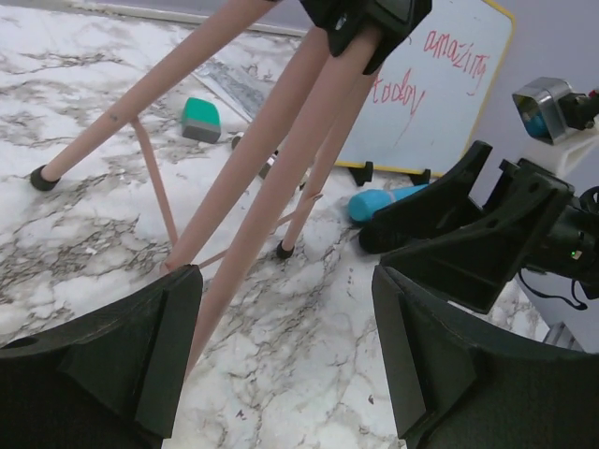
For this image, determine the depth of point <348, 269>. Measure in metres.
0.48m.

Tell me how far into the scene point <534, 69> sits, measured from the camera. Measure in metres.
0.61m.

Measure the straight-line distance from point <497, 151> to point <474, 45>. Measure in metres.
0.20m.

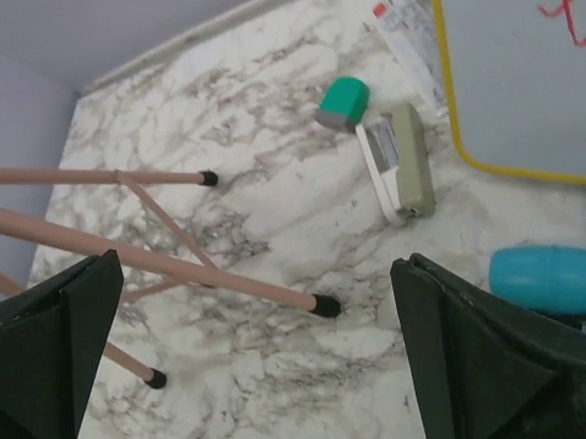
For this image, determine the depth of point <533, 351>. Measure in metres.
0.08m.

Tell me how far into the scene point <441, 4> sits, measured from the camera. Measure in metres.
0.31m.

Measure the straight-line distance from point <451, 325> to point <441, 4>. Measure in metres.
0.27m.

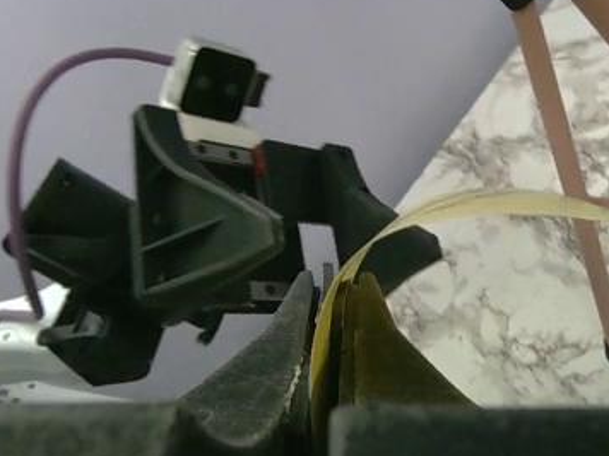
For this image, determine the depth of point <137, 183>. Measure in metres.
0.32m.

Tell me how far into the scene point <401, 157> sits, measured from the camera. Measure in metres.
0.92m.

Measure the straight-line distance from point <281, 9> to point <180, 168>. Measure in metres.
0.56m.

